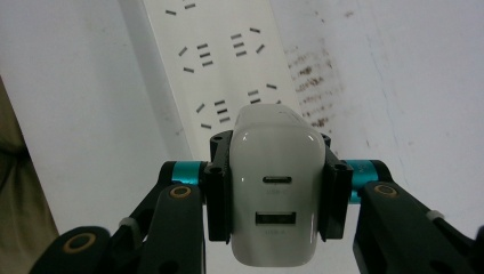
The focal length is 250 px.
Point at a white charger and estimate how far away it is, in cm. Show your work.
Position in the image: (273, 193)
Opposite edges: (232, 185), (320, 185)
Apparent size = 320 - 232 = 88 px
Actual size ≈ 2.9 cm
Depth = focal length · actual size / apparent size = 250 · 2.9 / 88 = 8.2 cm
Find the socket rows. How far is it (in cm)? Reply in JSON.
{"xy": [219, 54], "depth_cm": 17.7}
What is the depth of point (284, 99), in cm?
18.2
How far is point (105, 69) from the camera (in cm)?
20.1
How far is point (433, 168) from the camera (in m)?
0.219
